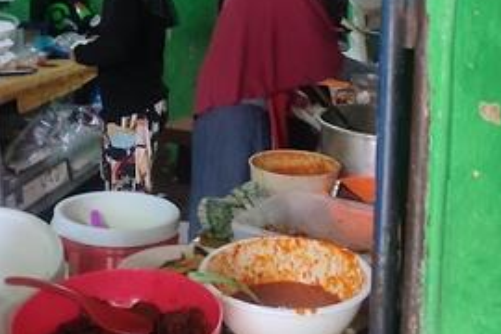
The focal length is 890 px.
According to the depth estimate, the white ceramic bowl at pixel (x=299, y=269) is 145 cm from the camera.
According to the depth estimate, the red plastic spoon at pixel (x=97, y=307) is 122 cm from the camera.
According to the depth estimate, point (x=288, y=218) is 168 cm from the camera.
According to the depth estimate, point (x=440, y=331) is 112 cm from the camera.
